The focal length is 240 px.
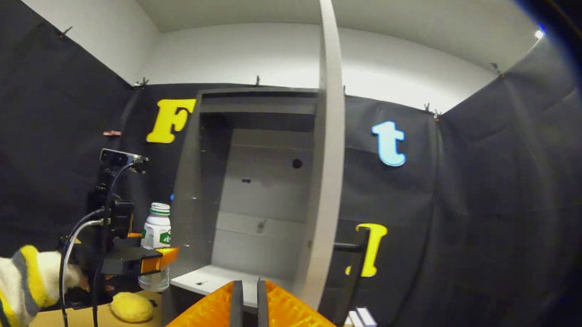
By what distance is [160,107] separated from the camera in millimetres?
1294

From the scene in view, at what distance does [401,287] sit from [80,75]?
95.96 inches

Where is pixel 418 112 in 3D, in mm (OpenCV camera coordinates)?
(808, -364, 1256)

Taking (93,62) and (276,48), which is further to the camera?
(276,48)

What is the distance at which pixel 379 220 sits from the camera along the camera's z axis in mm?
1118

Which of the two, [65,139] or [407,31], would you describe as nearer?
[65,139]

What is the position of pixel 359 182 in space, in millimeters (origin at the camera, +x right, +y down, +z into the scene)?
(368, 112, 1186)

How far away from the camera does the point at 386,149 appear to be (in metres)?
1.199

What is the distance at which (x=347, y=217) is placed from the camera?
1138 mm

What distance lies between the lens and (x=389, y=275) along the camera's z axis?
40.38 inches

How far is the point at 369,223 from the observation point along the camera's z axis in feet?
3.667

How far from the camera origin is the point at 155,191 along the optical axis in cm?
108.8

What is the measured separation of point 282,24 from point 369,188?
1775mm

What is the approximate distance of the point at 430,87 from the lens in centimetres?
149.6

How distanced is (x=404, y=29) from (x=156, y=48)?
7.910 feet

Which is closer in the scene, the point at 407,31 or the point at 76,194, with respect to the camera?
the point at 76,194

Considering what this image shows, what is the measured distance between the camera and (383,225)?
110.8 cm

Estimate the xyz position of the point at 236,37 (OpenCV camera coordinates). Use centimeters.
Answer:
(-43.0, -130.9, 175.5)

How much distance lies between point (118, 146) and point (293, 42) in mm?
1649

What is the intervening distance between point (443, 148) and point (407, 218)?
501 millimetres

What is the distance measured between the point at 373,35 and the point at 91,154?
246.6cm
